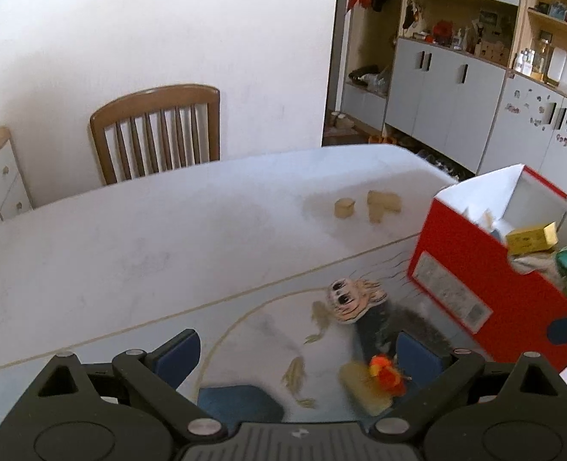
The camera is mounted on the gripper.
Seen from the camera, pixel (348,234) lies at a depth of 40.9 cm.
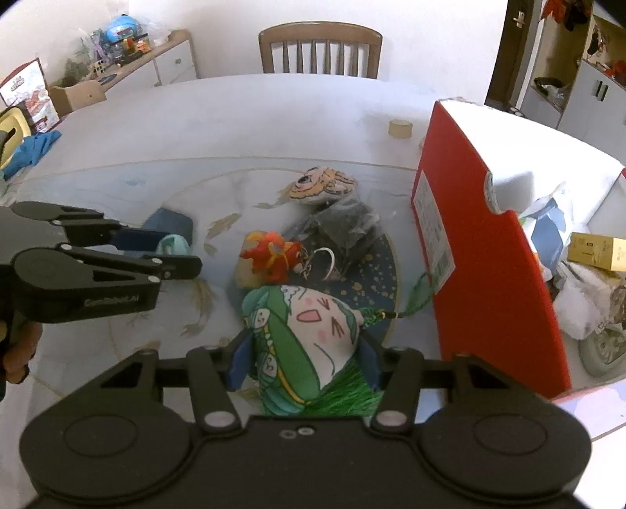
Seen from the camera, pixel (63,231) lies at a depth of 13.8 cm.
